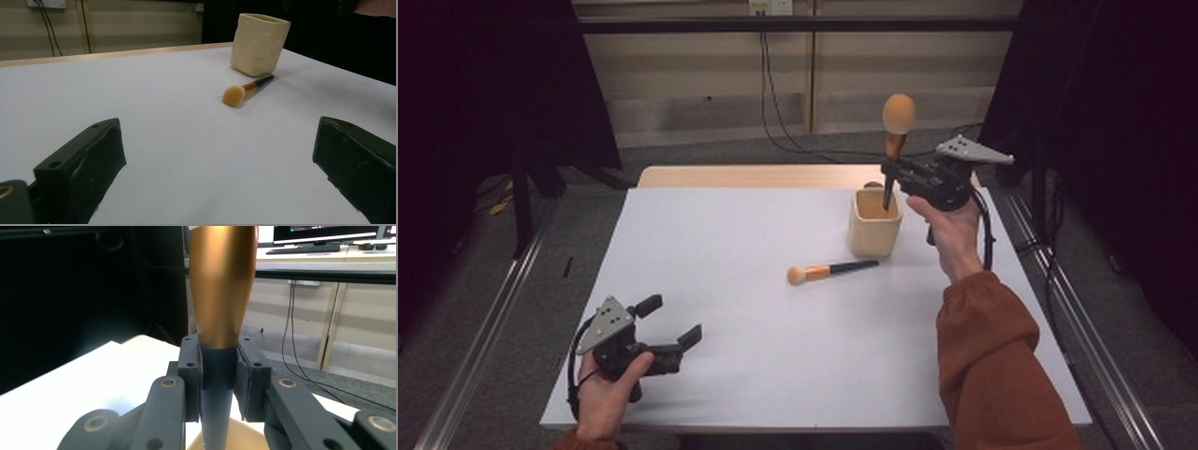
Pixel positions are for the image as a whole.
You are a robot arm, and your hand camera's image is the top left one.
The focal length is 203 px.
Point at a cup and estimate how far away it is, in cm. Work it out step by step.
Pixel: (259, 44)
Opposite edges: (234, 40), (280, 51)
Apparent size = sqrt((280 - 234)^2 + (51 - 40)^2) = 47 px
Real size: about 9.4 cm
Distance = focal length * real size / apparent size = 203 * 9.4 / 47 = 40.6 cm
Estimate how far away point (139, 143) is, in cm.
21.5
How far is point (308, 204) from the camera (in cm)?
18.0
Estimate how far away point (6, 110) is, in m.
0.232
